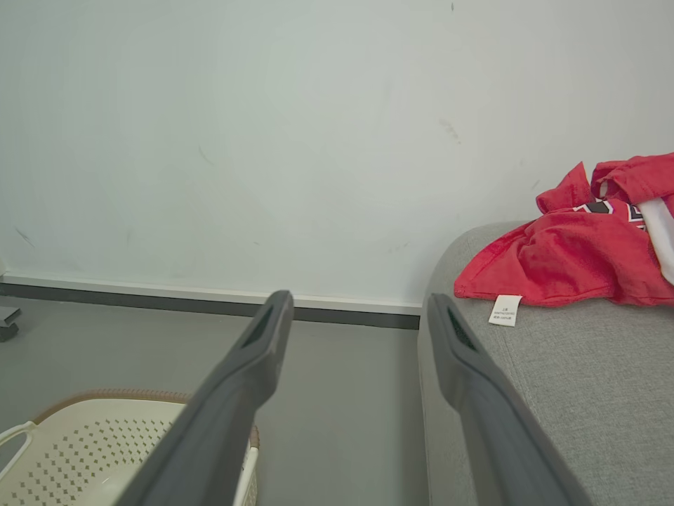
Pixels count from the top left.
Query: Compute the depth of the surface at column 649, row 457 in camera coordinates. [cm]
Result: 17.0
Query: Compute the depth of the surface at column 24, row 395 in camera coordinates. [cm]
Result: 62.8
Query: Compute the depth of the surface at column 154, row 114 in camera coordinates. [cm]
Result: 61.7
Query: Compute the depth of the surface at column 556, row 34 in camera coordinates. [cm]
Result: 46.9
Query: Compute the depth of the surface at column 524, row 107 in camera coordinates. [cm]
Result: 52.1
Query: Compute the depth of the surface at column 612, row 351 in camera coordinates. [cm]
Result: 23.5
